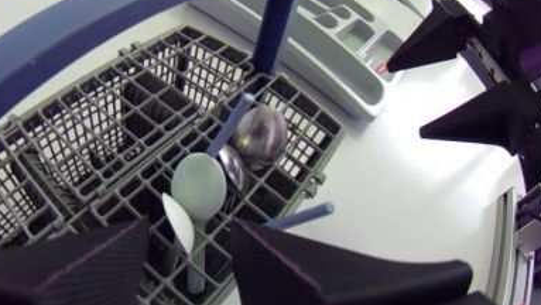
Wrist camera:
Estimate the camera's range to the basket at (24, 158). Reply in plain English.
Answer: Close to 13.0 centimeters.
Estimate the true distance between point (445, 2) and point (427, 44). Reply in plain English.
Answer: Somewhere around 4.8 centimeters.
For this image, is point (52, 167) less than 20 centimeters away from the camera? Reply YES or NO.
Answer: YES.
